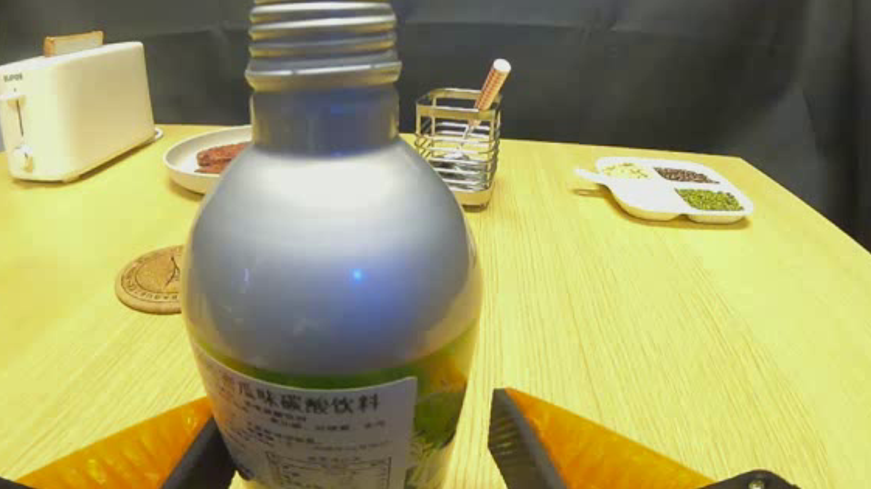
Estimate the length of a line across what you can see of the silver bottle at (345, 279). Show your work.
Real span: about 5.4 cm
Endpoints: (183, 265), (477, 292)
Span in the image = sqrt((477 - 183)^2 + (292 - 265)^2) = 295 px
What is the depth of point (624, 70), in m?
0.65
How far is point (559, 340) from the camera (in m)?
0.25
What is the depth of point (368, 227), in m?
0.08
